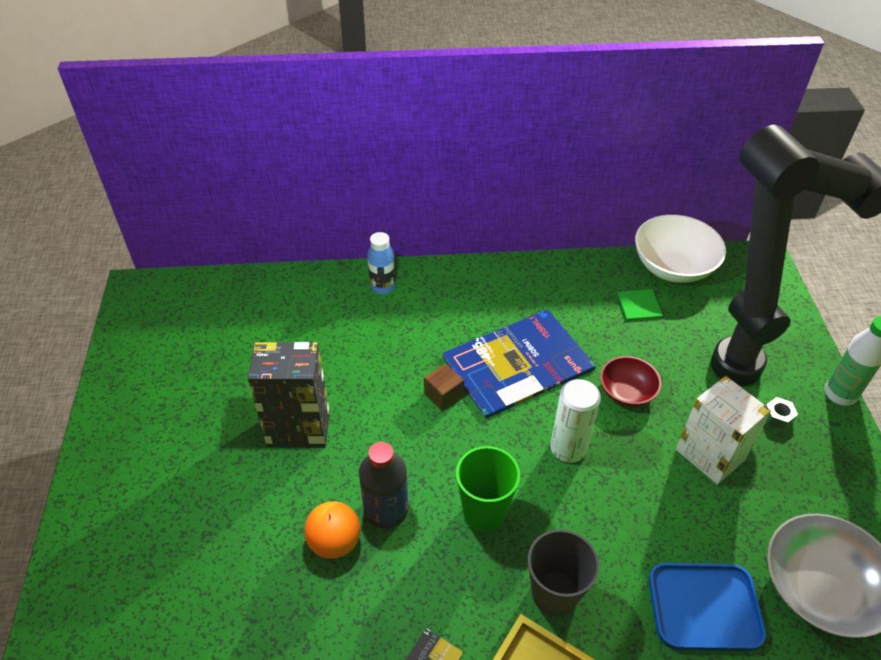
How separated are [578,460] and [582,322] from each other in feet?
0.89

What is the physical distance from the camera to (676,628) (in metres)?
1.00

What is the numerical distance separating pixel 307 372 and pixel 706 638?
59.8 centimetres

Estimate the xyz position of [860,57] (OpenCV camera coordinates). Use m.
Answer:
(1.589, -1.033, 3.074)

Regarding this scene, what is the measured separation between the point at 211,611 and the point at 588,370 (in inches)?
25.32

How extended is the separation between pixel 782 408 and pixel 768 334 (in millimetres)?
127

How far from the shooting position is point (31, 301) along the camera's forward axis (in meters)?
2.22

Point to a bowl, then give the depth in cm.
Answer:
(828,573), 104.9 cm

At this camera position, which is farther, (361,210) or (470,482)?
(361,210)

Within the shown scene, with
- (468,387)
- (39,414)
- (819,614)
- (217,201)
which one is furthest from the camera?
(39,414)

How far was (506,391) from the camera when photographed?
123.1cm

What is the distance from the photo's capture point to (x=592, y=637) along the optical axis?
39.26 inches

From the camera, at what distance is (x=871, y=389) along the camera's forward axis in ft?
6.70

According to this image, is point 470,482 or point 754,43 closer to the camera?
point 470,482

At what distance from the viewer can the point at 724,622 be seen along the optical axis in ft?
3.31

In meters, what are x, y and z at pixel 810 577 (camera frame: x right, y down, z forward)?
(0.477, 0.319, 1.046)

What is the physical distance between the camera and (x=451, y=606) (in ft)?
3.35

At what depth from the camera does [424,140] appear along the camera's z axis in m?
1.41
